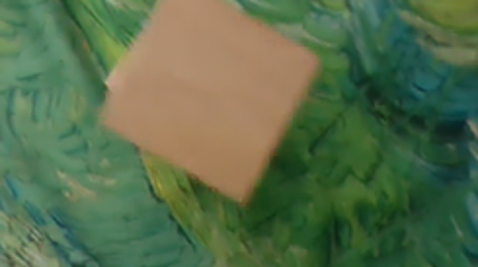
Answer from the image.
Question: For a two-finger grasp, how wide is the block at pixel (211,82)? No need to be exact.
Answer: 6 centimeters

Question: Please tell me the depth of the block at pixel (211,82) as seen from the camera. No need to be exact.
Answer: 31 centimeters

